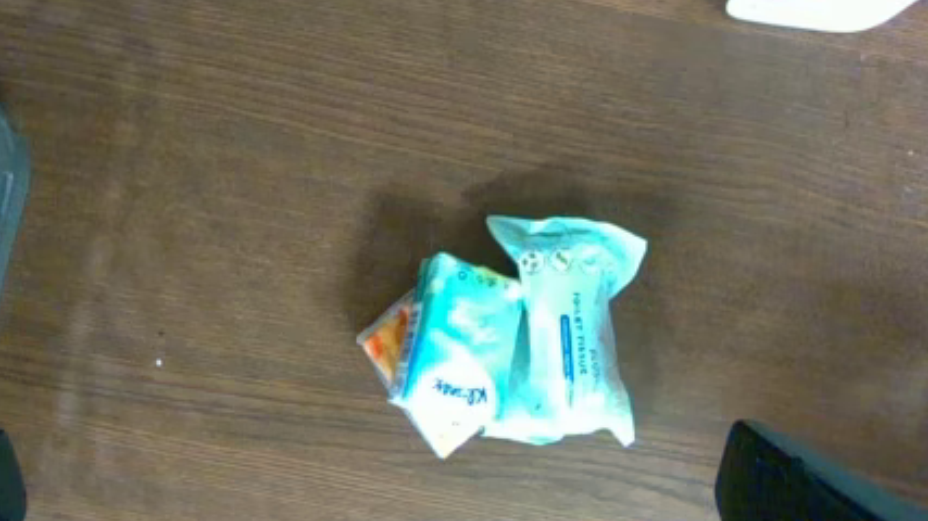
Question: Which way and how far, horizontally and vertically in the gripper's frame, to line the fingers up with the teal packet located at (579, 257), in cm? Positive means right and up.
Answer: +10.2, -10.2

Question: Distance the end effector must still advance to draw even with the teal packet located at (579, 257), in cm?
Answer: 23.8

